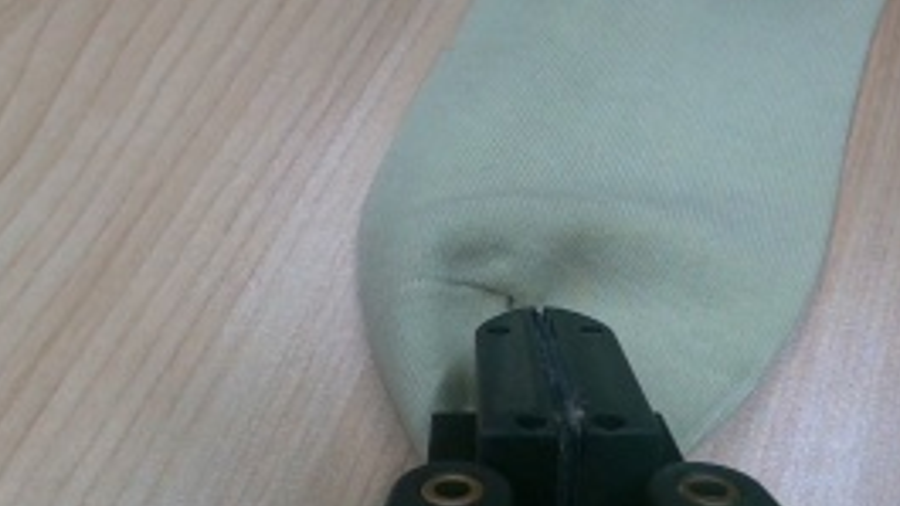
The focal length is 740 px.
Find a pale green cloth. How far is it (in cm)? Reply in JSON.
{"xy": [606, 185], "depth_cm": 11.3}
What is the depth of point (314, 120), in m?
0.141
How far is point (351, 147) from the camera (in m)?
0.138
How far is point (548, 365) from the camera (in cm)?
8.8
